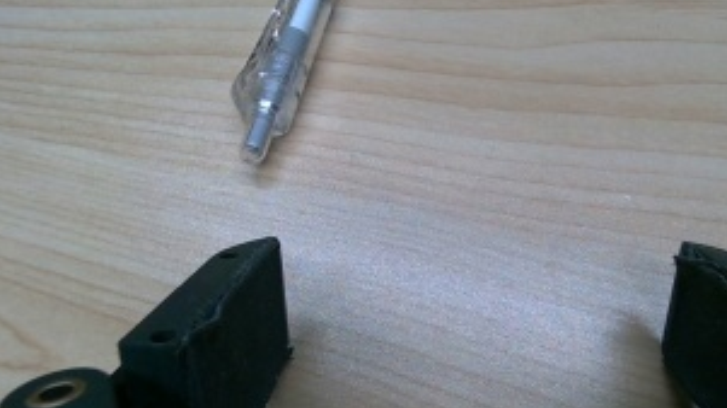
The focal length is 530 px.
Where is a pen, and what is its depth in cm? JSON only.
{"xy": [288, 59], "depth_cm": 12.8}
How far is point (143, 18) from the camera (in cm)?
14.8
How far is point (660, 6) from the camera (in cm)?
15.1
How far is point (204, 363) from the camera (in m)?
0.06
